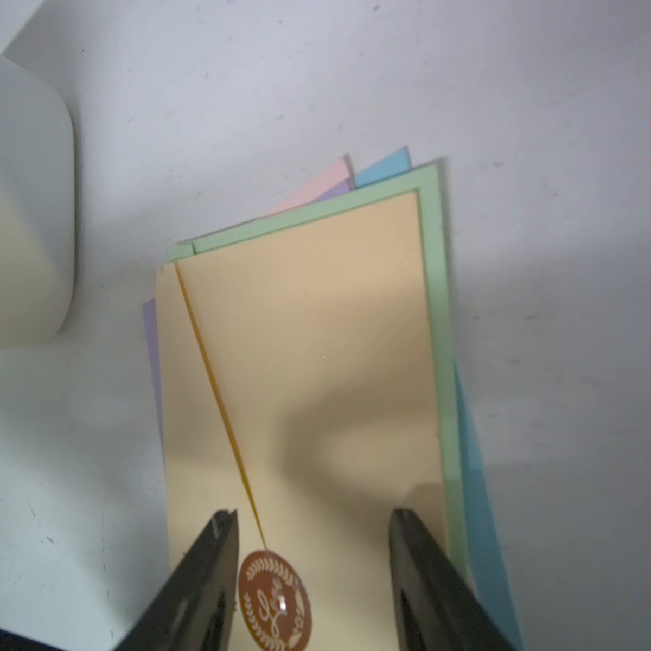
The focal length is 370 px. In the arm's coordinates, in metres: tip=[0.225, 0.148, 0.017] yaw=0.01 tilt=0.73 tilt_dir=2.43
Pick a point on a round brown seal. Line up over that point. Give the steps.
Round brown seal: at (274, 598)
Where the gripper would land: (338, 506)
Gap right in the picture ≈ -0.025 m
Gap up in the picture ≈ -0.037 m
Picture right, in the arm's axes = (cos(yaw), sin(yaw)) = (cos(0.01), sin(0.01)) = (1.000, 0.010)
Picture up, in the arm's axes = (-sin(yaw), cos(yaw)) = (-0.010, 1.000)
Move = gap right * picture right + gap up * picture up = -0.025 * (1.000, 0.010) + (-0.037) * (-0.010, 1.000) = (-0.025, -0.037) m
New position = tip + move = (0.225, 0.148) + (-0.025, -0.037) = (0.200, 0.111) m
Distance to move = sqrt((-0.025)^2 + (-0.037)^2) = 0.045 m
Already lined up (within 0.02 m)? 0.045 >= 0.02, so no
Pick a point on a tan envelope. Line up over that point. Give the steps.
Tan envelope: at (319, 338)
Where the gripper would land: (338, 506)
Gap right in the picture ≈ -0.008 m
Gap up in the picture ≈ 0.046 m
Picture right, in the arm's axes = (cos(yaw), sin(yaw)) = (cos(0.01), sin(0.01)) = (1.000, 0.010)
Picture up, in the arm's axes = (-sin(yaw), cos(yaw)) = (-0.010, 1.000)
Move = gap right * picture right + gap up * picture up = -0.008 * (1.000, 0.010) + 0.046 * (-0.010, 1.000) = (-0.008, 0.046) m
New position = tip + move = (0.225, 0.148) + (-0.008, 0.046) = (0.217, 0.194) m
Distance to move = sqrt((-0.008)^2 + 0.046^2) = 0.047 m
Already lined up (within 0.02 m)? 0.047 >= 0.02, so no
